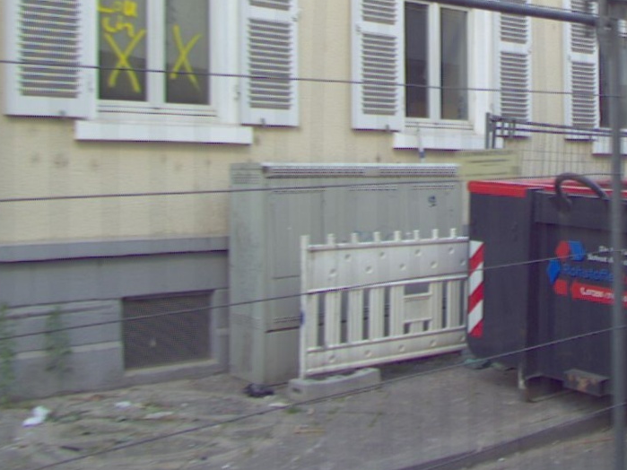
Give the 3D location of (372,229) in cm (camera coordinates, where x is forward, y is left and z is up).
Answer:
(715, -49, 5)

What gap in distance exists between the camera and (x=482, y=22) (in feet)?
28.8

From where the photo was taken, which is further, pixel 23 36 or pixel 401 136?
pixel 401 136

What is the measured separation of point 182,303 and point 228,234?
24.1 inches

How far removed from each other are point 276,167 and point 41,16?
1884 millimetres

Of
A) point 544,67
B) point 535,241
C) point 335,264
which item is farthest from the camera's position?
point 544,67

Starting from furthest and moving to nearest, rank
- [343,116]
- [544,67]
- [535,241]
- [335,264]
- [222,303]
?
[544,67] > [343,116] > [222,303] > [335,264] > [535,241]

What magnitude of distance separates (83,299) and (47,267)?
0.34m

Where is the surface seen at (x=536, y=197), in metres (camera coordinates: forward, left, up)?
(6.10, -1.57, 0.25)

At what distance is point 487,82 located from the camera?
877cm

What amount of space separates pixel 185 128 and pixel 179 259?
0.96m

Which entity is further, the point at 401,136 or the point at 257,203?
the point at 401,136

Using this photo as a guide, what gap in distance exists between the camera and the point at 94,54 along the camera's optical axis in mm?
6580

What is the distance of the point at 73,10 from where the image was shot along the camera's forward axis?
253 inches

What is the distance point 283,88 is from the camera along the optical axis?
24.4 ft

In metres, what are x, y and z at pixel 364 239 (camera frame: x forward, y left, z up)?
(6.74, -0.40, -0.04)

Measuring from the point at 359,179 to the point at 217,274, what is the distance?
4.27 ft

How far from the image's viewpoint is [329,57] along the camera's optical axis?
7640 mm

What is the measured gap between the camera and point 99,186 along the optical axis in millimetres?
6690

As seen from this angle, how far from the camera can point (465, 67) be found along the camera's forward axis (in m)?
8.86

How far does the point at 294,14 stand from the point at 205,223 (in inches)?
72.2

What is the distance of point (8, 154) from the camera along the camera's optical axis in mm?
6318

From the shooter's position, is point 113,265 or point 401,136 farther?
point 401,136
